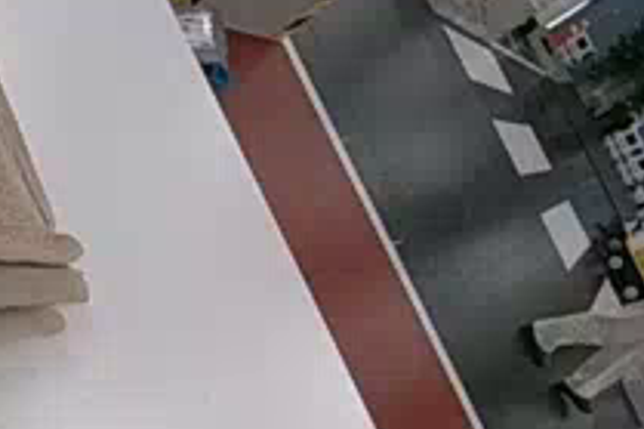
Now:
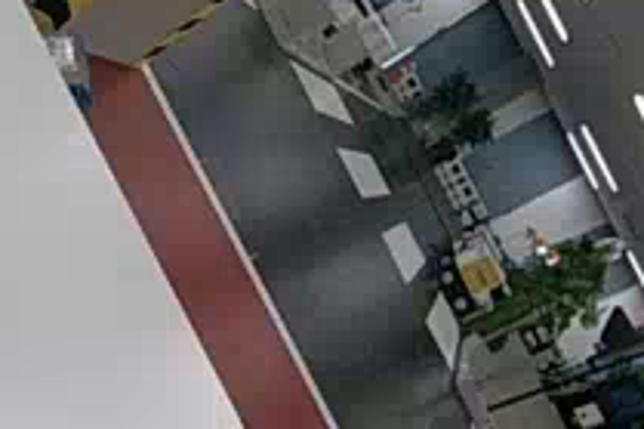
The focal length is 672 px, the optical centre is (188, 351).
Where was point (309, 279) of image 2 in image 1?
[457, 266]
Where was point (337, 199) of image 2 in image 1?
[491, 176]
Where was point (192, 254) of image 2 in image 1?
[330, 241]
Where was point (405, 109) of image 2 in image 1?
[572, 73]
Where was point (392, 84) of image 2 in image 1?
[558, 46]
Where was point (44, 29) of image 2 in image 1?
[181, 6]
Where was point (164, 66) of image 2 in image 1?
[306, 38]
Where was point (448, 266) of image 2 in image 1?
[617, 250]
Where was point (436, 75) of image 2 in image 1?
[611, 33]
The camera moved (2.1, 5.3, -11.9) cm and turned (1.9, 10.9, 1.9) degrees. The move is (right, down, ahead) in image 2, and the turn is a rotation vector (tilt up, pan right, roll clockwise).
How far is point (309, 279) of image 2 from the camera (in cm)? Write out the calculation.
In image 1: (457, 266)
Lens distortion: small
Corrected for the turn = (457, 266) rotated by (-1.9, -10.9, -1.9) degrees = (315, 286)
Shift in y = 286 - 279 = 7 px, too small to triangulate
Estimated depth ≈ 398.4 cm
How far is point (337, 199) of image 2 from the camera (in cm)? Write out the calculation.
In image 1: (491, 176)
Lens distortion: small
Corrected for the turn = (491, 176) rotated by (-1.9, -10.9, -1.9) degrees = (341, 203)
Shift in x = 341 - 337 = 4 px, too small to triangulate
Estimated depth ≈ 559.8 cm
